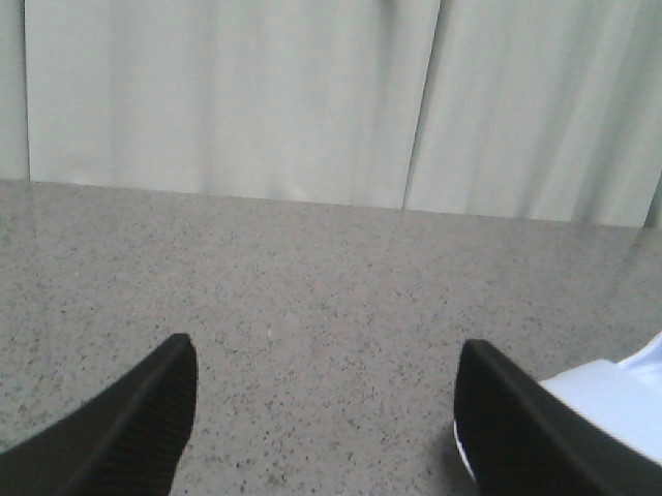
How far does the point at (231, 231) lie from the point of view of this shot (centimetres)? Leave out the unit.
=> 52.1
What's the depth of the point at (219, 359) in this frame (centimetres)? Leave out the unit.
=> 34.7
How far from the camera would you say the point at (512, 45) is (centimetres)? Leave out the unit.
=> 62.3
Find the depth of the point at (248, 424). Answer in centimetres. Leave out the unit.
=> 30.1
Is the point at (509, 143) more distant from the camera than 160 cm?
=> no
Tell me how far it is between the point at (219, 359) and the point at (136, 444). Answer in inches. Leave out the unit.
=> 11.0
